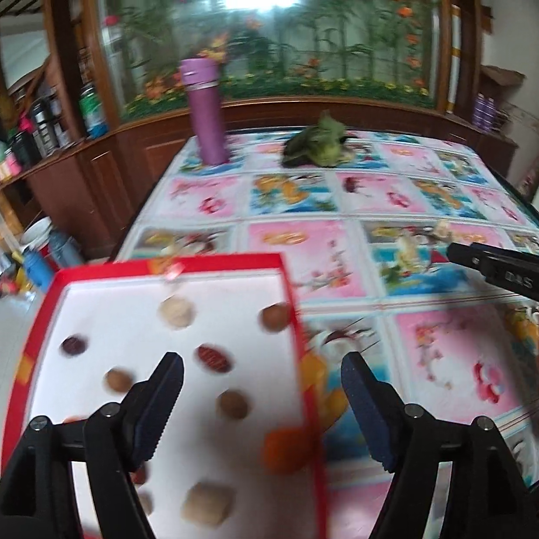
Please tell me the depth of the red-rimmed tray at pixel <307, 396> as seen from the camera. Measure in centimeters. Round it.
Close to 18 centimeters.
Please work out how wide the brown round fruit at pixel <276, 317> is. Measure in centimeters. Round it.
About 3 centimeters, judging by the image.
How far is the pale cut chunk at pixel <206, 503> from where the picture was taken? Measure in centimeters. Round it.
Its depth is about 12 centimeters.
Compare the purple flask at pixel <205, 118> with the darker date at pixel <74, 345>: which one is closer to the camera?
The darker date is the nearer one.
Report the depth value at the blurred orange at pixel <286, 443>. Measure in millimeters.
143 millimeters.
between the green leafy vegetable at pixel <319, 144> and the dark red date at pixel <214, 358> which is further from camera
The green leafy vegetable is farther.
